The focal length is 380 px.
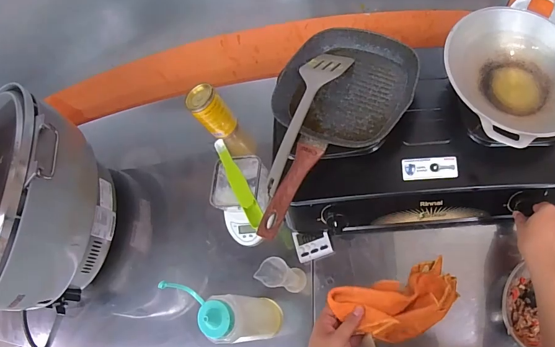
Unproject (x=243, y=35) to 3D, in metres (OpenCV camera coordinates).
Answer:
(-0.116, -0.385, 1.035)

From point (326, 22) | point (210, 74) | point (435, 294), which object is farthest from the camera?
point (210, 74)

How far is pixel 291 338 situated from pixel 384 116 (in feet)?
1.517

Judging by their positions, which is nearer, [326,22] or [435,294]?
[435,294]

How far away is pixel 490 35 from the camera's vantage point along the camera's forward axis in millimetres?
601

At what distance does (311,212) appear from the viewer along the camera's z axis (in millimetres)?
755

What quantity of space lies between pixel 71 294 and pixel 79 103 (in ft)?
2.378

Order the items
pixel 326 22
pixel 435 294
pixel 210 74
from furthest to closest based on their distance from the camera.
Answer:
pixel 210 74 → pixel 326 22 → pixel 435 294

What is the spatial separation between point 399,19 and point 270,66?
16.20 inches

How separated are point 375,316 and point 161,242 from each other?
65.4cm

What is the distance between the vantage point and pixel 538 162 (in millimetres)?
609

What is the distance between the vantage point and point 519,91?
60.7 centimetres

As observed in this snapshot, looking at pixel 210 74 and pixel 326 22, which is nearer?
pixel 326 22

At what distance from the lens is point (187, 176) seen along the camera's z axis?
95.6 centimetres

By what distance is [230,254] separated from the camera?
859 millimetres

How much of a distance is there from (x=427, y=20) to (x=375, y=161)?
0.448m

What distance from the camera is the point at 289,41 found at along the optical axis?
3.392 feet

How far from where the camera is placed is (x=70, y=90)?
1.254 meters

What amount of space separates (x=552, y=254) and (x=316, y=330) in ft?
1.247

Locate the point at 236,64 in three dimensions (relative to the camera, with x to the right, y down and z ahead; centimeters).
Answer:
(-13.9, -33.1, 114.0)

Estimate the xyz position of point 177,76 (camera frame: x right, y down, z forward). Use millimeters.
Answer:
(-335, -315, 1187)

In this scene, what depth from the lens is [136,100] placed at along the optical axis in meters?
1.273

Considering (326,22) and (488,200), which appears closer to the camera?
(488,200)
